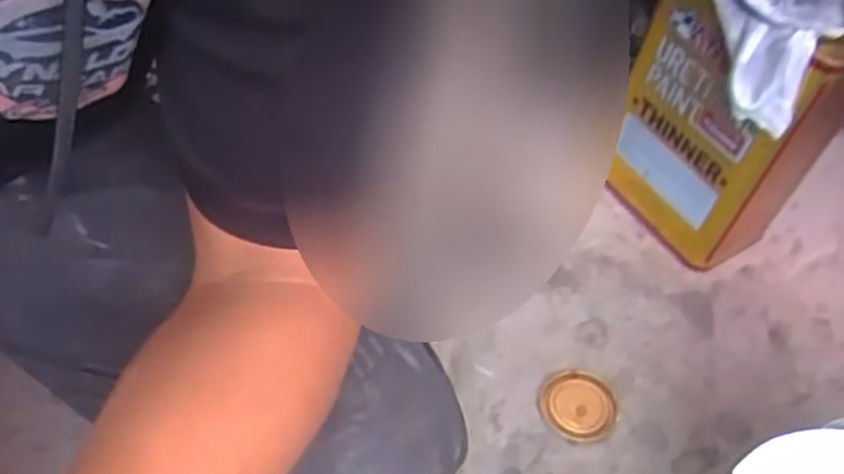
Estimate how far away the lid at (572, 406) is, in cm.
67.9
